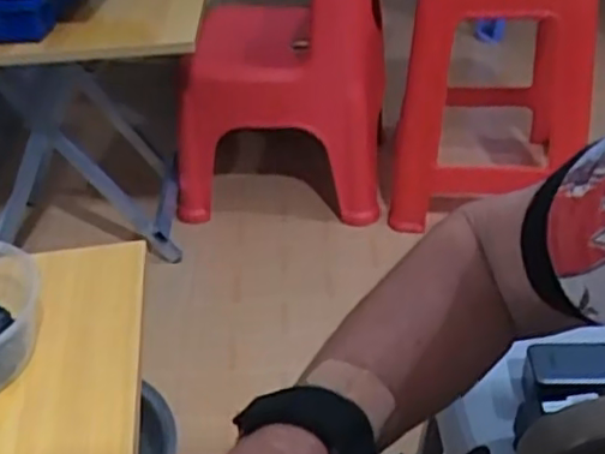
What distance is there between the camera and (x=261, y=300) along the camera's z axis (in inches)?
53.69

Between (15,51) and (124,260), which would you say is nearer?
(124,260)

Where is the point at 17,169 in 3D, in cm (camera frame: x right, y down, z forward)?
(-56.5, -11.2, 150.4)

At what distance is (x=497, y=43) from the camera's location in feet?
6.904

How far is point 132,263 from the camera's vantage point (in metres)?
0.624

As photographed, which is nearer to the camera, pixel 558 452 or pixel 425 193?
pixel 558 452

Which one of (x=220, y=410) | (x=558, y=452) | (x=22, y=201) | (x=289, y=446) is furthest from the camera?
(x=22, y=201)

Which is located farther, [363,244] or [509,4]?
[363,244]

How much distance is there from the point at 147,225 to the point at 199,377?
36.8 cm

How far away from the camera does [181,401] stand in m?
1.112

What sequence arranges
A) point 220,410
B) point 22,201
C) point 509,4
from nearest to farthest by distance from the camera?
point 220,410 < point 509,4 < point 22,201

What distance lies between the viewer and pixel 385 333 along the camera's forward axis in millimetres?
351

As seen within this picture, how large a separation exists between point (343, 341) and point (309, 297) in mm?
1048

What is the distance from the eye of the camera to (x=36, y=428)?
1.600 ft

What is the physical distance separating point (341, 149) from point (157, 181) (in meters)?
0.420

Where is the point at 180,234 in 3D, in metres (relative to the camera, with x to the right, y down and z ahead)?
(-0.238, 0.016, 1.477)

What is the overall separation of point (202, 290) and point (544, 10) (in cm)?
73.9

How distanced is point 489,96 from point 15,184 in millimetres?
991

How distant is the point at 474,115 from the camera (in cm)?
162.9

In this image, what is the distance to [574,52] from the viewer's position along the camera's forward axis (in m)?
1.269

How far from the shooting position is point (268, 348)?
49.91 inches

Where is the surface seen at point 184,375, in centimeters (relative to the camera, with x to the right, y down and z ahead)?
(-18.2, 22.8, 114.9)

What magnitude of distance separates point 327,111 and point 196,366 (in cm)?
58.9
